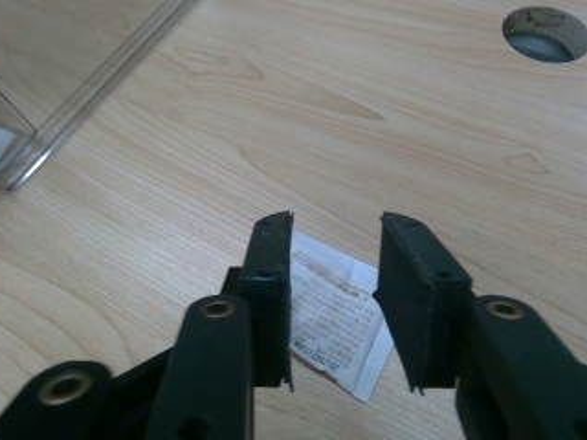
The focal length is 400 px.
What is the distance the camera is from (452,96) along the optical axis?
211 mm

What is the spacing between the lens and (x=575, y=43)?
0.764 feet

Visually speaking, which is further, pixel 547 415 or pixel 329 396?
pixel 329 396

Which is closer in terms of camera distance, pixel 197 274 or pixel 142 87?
pixel 197 274

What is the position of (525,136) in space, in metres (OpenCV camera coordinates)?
(0.117, -0.042, 0.197)

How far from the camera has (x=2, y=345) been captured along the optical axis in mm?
165

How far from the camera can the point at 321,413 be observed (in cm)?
14.7

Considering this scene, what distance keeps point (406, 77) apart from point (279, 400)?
0.18 m

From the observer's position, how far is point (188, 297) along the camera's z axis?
169 mm

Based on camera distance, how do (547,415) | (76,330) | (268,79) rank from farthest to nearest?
(268,79) > (76,330) > (547,415)

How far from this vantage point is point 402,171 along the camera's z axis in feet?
0.63

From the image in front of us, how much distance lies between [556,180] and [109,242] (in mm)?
210

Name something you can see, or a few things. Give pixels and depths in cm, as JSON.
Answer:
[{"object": "white sachet", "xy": [334, 318], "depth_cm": 15.9}]

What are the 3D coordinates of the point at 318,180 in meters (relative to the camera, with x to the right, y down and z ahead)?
(0.012, -0.019, 0.192)

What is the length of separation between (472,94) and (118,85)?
0.20 meters

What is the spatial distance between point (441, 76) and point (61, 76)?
218 millimetres

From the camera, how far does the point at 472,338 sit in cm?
6.8

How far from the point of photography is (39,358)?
0.16 meters
